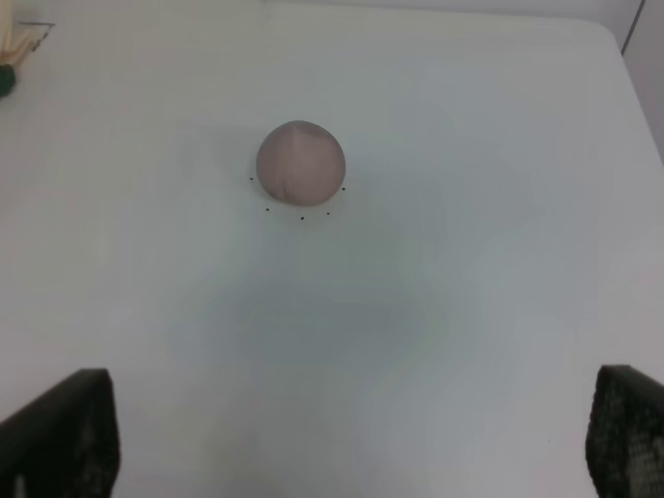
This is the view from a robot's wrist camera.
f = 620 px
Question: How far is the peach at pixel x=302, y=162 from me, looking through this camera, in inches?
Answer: The camera is 18.0 inches from the peach at pixel x=302, y=162.

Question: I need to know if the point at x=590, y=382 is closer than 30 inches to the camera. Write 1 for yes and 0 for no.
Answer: 1

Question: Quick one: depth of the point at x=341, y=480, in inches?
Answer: It's roughly 14.1 inches from the lens.

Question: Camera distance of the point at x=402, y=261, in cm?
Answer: 46.0 centimetres.

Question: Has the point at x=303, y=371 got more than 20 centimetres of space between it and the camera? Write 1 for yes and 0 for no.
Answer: 1

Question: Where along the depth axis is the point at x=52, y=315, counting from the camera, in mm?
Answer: Depth: 431 millimetres.

